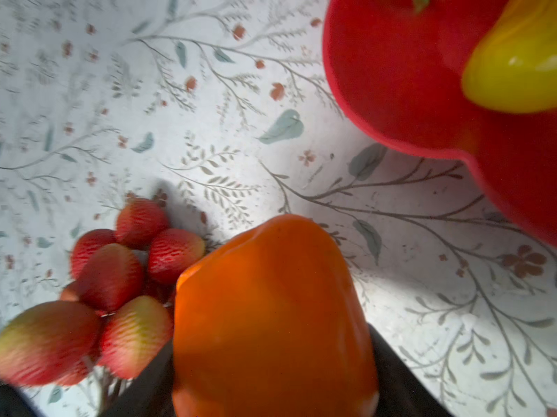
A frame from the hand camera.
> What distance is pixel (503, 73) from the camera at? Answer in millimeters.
About 91 millimetres
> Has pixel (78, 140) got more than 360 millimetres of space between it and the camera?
No
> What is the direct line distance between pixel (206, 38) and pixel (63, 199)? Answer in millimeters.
About 220 millimetres
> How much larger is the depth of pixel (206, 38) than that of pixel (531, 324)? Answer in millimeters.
About 65 millimetres
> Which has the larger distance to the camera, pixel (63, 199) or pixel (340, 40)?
Pixel (63, 199)
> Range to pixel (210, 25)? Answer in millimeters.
About 181 millimetres
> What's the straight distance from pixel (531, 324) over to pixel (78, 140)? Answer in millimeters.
About 375 millimetres
